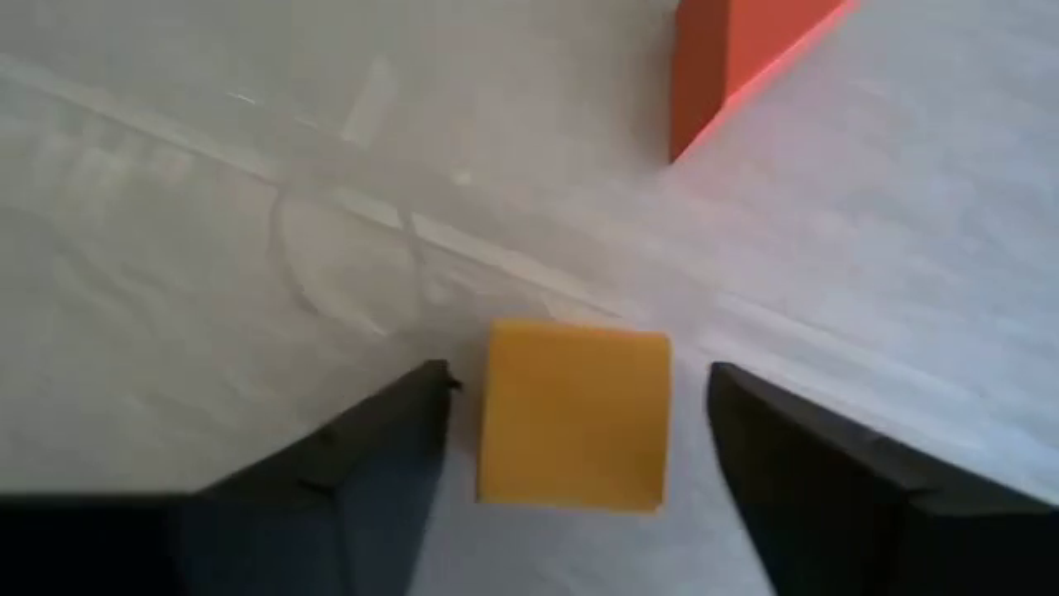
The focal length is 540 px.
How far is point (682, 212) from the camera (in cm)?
13.3
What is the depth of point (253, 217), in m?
0.122
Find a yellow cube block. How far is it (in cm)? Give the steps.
Location: (576, 413)
Opposite edges: (482, 409), (670, 422)
Span in pixels = sqrt((670 - 482)^2 + (422 - 409)^2) = 188 px
True span: about 3.1 cm
Distance from the camera = focal length * true span / span in pixels = 540 * 3.1 / 188 = 8.9 cm
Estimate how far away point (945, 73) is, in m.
0.144
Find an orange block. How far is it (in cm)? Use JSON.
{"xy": [747, 60], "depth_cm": 9.7}
